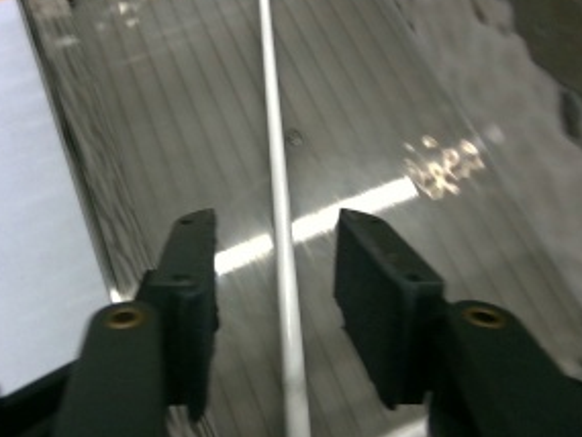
Distance of the white stick @ [278, 174] from the lens?
Answer:
The depth is 188 mm.
Is the gap between the camera and point [9, 360] smaller than 300 mm? Reply YES or NO.
Answer:
YES
I'd like to know how much farther point [350, 391] is than point [105, 340] from where the camera is.
Answer:
Around 105 mm, I think.
Along the viewing direction, how far away is point [325, 186]?
Answer:
191 mm or so.
